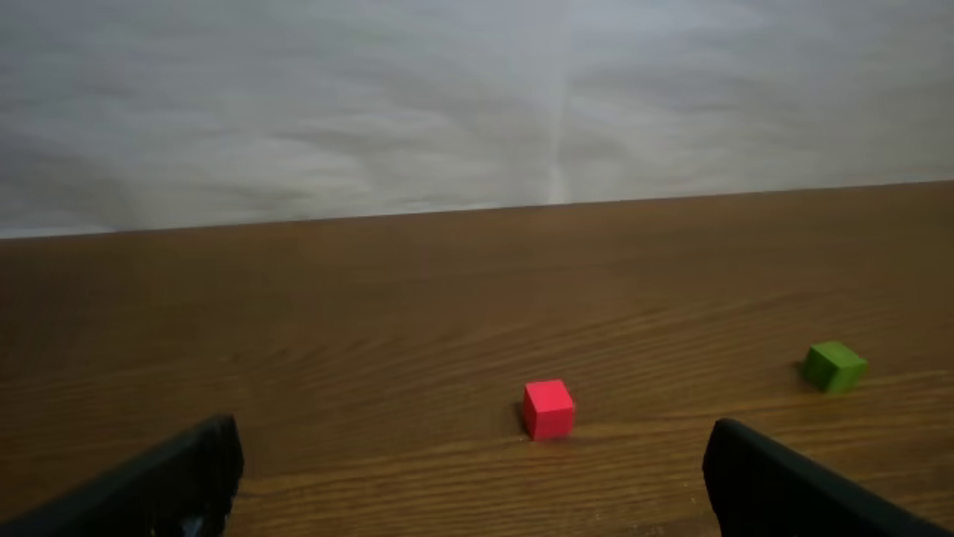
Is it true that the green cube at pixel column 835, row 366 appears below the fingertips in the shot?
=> No
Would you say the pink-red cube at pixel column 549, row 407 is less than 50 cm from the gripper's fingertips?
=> Yes
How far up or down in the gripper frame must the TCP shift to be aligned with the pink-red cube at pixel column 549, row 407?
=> 14.3 cm down
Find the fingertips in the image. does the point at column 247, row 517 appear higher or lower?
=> Lower
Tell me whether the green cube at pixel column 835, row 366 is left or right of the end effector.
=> Right
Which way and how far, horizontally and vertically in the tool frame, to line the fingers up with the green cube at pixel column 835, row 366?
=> 25.8 cm right, 14.7 cm down
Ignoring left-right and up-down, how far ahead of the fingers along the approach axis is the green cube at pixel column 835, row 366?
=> About 23.0 cm
